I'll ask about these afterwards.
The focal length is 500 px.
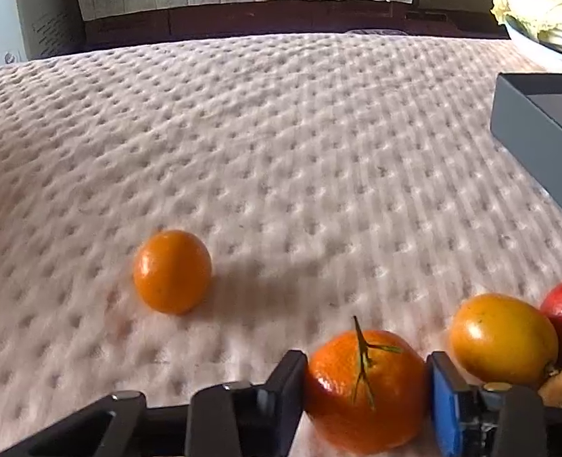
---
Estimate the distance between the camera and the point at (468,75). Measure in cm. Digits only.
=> 38.7
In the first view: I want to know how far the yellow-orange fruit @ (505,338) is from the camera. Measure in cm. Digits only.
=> 15.2
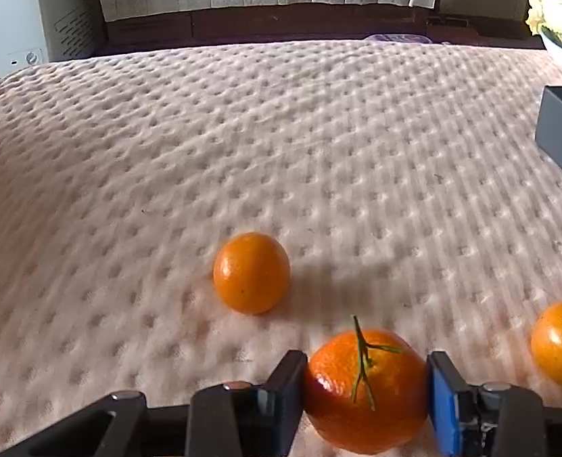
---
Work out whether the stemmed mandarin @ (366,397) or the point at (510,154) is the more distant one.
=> point at (510,154)
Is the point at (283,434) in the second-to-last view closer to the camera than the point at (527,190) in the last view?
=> yes
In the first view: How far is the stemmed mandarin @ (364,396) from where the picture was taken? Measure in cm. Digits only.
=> 12.6
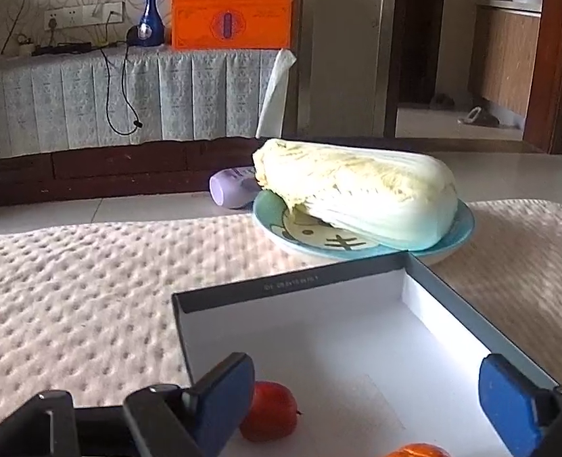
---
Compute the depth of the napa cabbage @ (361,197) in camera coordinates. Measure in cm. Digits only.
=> 42.9
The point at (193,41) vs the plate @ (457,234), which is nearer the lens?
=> plate @ (457,234)
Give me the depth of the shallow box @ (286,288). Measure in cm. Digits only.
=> 34.4
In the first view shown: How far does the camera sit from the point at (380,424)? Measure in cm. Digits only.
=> 12.6
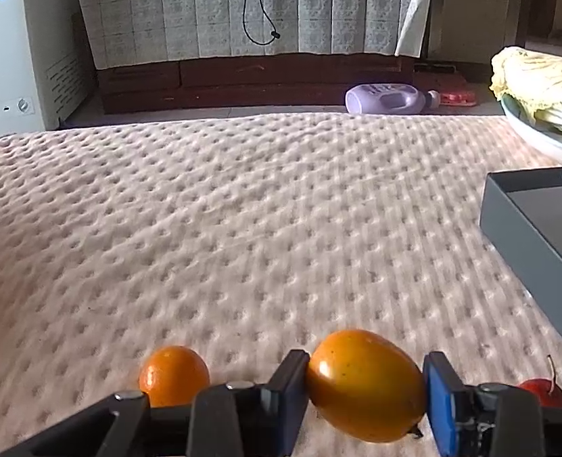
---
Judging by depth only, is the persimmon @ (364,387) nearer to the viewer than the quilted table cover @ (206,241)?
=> yes
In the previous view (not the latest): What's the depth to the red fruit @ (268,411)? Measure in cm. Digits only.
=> 24.7
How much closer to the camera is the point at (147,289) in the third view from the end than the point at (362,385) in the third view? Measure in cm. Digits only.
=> 7.0
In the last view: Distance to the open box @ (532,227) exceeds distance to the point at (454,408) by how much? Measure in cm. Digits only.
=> 15.0
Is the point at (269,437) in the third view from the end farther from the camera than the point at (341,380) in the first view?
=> no
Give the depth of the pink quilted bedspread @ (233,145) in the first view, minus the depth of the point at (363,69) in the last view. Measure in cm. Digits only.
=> -139.2
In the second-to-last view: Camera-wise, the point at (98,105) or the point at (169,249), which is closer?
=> point at (169,249)
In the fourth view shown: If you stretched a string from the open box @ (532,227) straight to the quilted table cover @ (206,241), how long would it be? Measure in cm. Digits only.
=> 20.3
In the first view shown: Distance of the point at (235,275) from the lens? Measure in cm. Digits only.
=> 22.0
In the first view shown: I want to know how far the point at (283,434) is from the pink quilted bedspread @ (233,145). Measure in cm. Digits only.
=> 22.2
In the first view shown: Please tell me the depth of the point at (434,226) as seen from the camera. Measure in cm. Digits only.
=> 23.8
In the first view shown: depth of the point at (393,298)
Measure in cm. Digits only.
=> 20.4
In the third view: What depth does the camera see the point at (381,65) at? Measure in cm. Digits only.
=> 211.1
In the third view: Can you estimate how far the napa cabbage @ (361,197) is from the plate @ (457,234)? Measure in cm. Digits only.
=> 9.3
